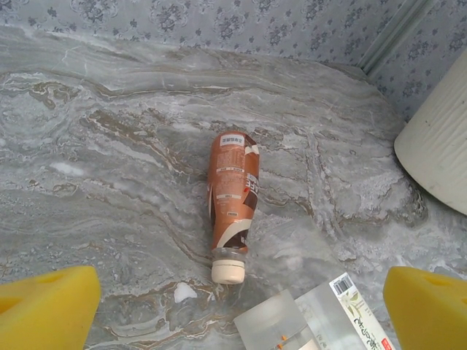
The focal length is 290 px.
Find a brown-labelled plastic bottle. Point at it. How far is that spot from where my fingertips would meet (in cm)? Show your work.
Where the fingertips would meet: at (241, 283), depth ≈ 9.3 cm
Brown-labelled plastic bottle: at (232, 186), depth ≈ 29.9 cm
Forward = object depth − fingertip depth = 29.9 − 9.3 = 20.6 cm
Right of the fingertips ≈ -0.6 cm
Down from the fingertips ≈ -2.4 cm
Straight-line distance = √(forward² + right² + down²) = √(20.6² + (-0.6)² + (-2.4)²) = 20.7 cm
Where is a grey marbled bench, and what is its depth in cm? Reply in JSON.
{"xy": [109, 146], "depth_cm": 33.9}
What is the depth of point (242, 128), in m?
0.438
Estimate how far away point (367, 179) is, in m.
0.472
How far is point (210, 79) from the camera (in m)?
0.483
